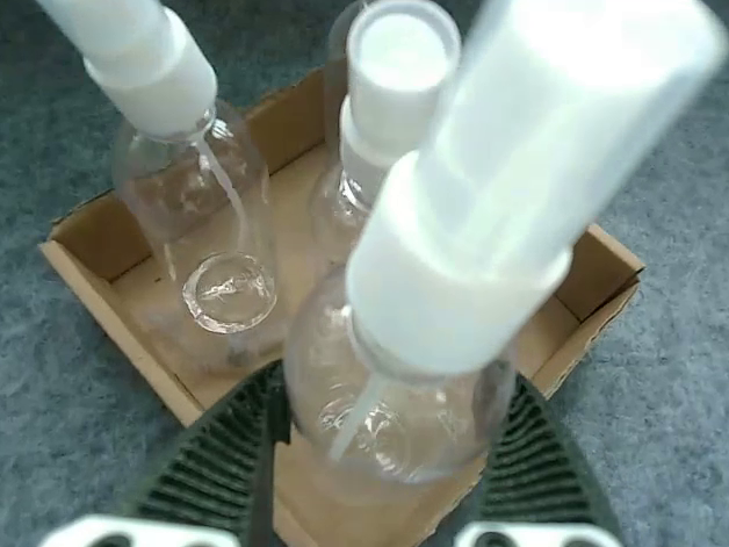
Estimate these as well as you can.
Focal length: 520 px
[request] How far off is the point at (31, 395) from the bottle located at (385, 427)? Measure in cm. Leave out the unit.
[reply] 16.3
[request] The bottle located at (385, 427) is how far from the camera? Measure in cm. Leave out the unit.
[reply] 9.3
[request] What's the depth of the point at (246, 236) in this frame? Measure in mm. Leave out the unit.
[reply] 160
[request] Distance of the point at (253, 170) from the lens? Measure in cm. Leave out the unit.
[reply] 14.5
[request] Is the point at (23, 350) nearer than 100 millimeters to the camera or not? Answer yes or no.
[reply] No
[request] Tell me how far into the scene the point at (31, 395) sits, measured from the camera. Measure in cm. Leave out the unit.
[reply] 19.6
